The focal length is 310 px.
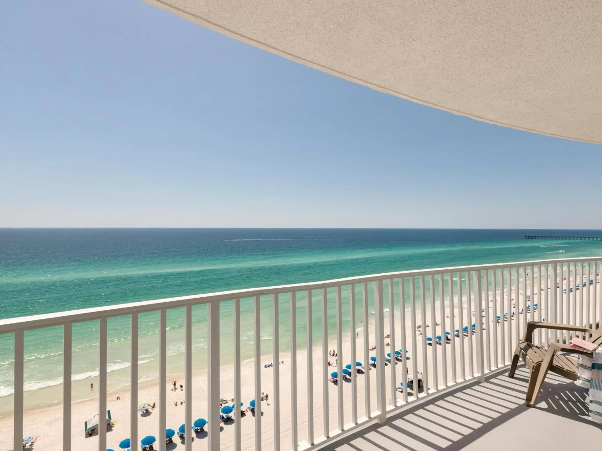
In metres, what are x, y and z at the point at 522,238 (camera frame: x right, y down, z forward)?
(42.96, 2.61, 60.34)

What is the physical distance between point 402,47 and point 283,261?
84.5 feet

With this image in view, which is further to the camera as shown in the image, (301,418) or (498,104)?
(301,418)

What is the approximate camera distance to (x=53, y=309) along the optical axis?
49.3 ft

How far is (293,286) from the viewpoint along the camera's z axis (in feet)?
5.50

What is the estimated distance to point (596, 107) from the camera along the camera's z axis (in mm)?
2388

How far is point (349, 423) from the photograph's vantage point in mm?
2022

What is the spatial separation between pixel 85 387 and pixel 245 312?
17.5 ft

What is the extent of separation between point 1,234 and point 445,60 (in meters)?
81.0

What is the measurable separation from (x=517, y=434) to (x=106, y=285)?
2169 centimetres

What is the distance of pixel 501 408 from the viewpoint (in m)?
2.13

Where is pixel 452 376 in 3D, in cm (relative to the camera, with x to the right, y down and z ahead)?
(119, 119, 244)

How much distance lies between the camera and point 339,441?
181 cm

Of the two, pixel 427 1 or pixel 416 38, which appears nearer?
pixel 427 1

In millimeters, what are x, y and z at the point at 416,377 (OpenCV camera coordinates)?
(791, 1043, 2123)

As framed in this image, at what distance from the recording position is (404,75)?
1878 mm

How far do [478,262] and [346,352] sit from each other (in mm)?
21509

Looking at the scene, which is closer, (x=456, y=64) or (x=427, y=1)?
(x=427, y=1)

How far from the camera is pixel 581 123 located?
2707 mm

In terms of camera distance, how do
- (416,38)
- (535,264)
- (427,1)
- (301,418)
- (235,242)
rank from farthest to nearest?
(235,242) > (301,418) > (535,264) > (416,38) > (427,1)

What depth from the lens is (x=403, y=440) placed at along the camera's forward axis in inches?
71.5

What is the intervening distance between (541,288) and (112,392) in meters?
6.53

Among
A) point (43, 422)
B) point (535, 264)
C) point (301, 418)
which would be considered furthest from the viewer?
point (43, 422)
